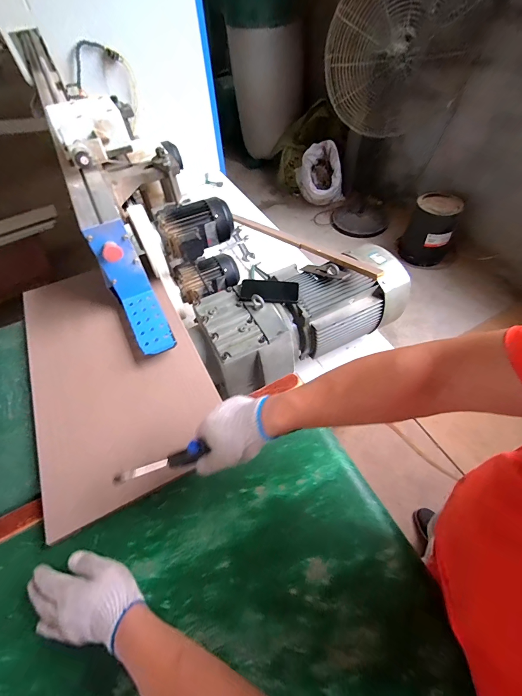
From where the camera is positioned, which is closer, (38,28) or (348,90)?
(38,28)

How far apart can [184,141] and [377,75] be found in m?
1.152

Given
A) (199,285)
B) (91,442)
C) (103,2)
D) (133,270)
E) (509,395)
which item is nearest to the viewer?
(509,395)

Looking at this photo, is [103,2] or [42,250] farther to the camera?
[42,250]

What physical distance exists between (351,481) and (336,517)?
70 mm

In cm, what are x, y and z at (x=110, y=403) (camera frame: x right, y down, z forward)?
(-30.9, 11.4, 62.9)

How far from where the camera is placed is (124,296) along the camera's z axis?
74.8 cm

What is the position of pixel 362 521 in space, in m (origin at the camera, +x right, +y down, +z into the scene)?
(0.172, 0.293, 0.517)

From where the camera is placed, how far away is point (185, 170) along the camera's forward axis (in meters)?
1.864

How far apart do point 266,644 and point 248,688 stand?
0.107 meters

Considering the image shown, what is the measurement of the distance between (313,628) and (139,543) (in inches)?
11.67

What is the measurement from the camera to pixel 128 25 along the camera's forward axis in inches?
56.69

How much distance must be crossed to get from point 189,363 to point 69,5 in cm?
183.2

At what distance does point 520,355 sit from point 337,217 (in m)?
2.488

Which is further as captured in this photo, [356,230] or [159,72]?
[356,230]

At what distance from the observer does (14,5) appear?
1174 mm

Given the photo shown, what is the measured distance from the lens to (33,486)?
558mm

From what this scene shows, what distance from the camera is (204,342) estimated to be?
2.695 feet

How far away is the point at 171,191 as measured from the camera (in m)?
0.836

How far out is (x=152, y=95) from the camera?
1667 millimetres

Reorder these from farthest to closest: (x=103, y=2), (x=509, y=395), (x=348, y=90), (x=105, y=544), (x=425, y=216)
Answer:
(x=425, y=216) → (x=348, y=90) → (x=103, y=2) → (x=105, y=544) → (x=509, y=395)

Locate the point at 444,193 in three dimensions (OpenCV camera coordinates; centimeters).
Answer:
(119.7, -100.8, 199.6)

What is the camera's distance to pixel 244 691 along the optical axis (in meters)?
0.325
